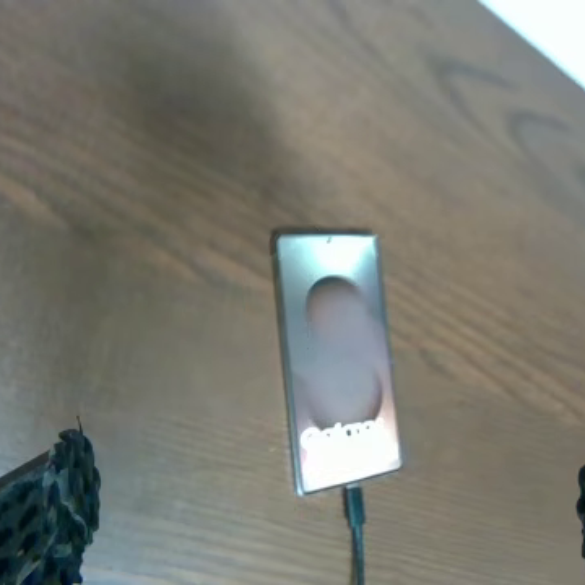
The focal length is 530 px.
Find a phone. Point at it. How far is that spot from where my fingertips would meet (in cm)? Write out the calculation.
Where the fingertips would meet: at (345, 480), depth: about 9.5 cm
Phone: at (337, 364), depth: about 34.2 cm
Ahead = object depth - fingertip depth = 34.2 - 9.5 = 24.7 cm
Right of the fingertips: about -0.8 cm
Down from the fingertips: about 1.2 cm
Distance = sqrt(ahead^2 + right^2 + down^2) = sqrt(24.7^2 + (-0.8)^2 + 1.2^2) = 24.7 cm
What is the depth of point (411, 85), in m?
0.426
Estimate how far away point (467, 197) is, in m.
0.440
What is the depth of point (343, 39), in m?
0.396
